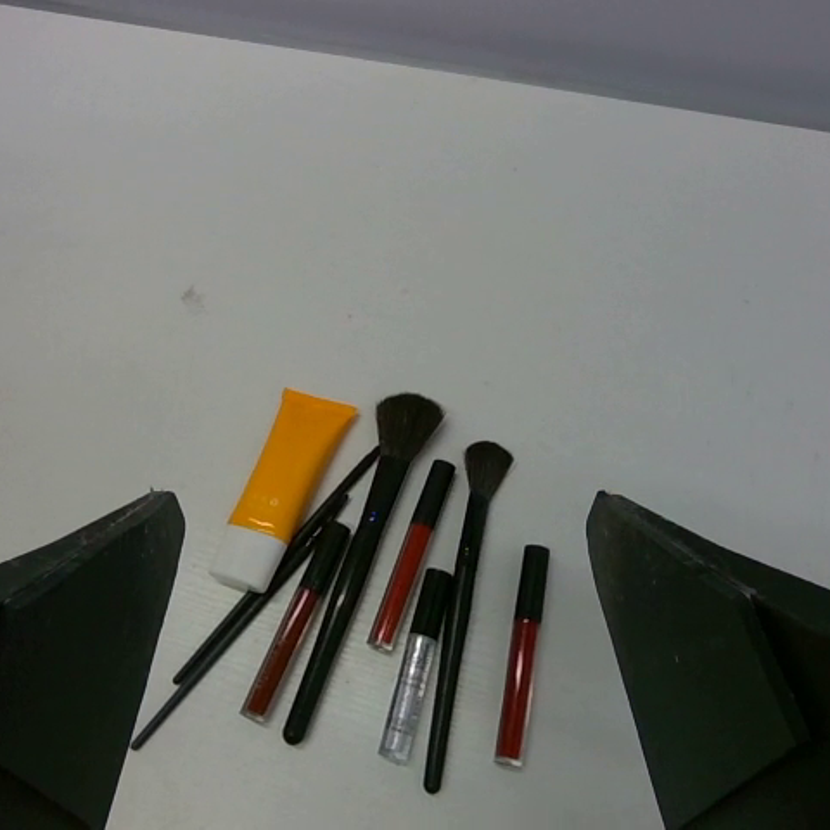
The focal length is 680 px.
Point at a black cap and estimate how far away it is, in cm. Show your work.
Location: (533, 566)
Opposite edges: (528, 618), (537, 546)
Size in pixels = √((537 − 528)² + (618 − 546)²) = 73 px
True size ≈ 3.6 cm
Distance = focal length × true size ÷ size in pixels = 680 × 3.6 ÷ 73 = 33.5 cm
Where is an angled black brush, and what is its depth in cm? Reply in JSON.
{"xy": [410, 415], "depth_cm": 38.0}
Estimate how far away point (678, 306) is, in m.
0.415
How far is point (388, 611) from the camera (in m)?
0.335
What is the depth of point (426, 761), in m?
0.307
